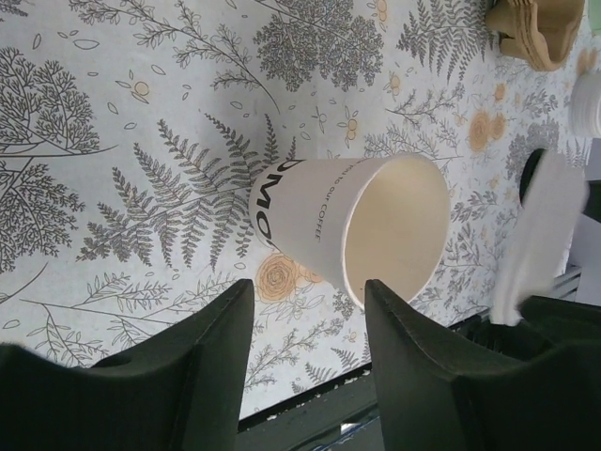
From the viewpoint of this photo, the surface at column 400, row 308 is 109 millimetres away.
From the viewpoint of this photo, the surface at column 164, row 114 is 236 millimetres away.
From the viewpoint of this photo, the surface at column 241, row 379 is 122 millimetres away.
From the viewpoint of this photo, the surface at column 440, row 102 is 389 millimetres away.
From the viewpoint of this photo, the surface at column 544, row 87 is 515 millimetres away.
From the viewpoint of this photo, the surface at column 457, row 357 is 73 millimetres away.
